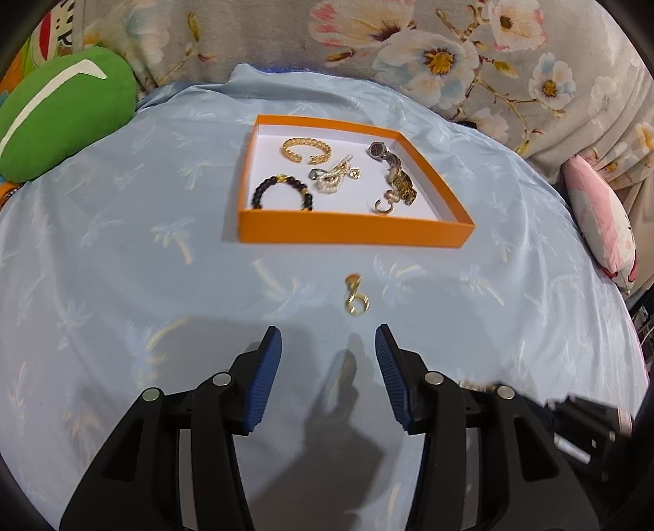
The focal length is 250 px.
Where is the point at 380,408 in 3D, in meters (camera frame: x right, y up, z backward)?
(0.030, -0.080, -0.122)

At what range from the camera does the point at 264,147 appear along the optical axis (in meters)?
0.27

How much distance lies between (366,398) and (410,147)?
1.010 ft

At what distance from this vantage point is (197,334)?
12.8 cm

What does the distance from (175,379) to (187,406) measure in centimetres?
5.8

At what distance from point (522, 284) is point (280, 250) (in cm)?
25.4

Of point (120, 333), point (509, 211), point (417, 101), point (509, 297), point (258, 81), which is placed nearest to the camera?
point (120, 333)

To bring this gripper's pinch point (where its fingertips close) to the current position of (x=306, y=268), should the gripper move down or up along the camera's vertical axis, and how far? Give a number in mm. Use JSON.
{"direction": "up", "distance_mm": 33}

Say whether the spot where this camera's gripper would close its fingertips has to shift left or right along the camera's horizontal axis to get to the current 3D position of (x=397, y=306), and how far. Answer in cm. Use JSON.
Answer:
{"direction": "right", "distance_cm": 4.9}

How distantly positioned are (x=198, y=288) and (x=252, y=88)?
369 millimetres

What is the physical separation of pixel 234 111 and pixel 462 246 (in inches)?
14.76

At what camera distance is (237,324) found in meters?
0.14

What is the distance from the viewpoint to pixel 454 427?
5.0 cm

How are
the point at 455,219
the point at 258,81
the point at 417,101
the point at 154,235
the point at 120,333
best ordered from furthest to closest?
1. the point at 417,101
2. the point at 258,81
3. the point at 455,219
4. the point at 154,235
5. the point at 120,333

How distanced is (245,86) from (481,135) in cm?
52.4

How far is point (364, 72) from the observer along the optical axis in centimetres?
38.5

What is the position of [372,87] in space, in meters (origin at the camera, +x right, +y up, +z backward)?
(0.082, 0.322, -0.367)

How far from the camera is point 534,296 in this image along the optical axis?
208 mm

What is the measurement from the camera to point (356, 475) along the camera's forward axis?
95mm

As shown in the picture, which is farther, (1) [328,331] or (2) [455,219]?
(2) [455,219]

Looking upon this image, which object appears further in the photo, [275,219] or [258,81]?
[258,81]

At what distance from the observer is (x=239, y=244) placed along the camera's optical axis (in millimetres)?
176

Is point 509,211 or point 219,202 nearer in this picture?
point 219,202

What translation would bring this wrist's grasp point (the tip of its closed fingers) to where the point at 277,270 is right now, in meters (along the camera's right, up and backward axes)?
(-0.033, 0.031, -0.038)

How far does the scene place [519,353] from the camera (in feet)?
0.52

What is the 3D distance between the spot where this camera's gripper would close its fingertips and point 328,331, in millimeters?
18

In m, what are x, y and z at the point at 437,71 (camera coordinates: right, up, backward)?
(0.223, 0.390, -0.356)
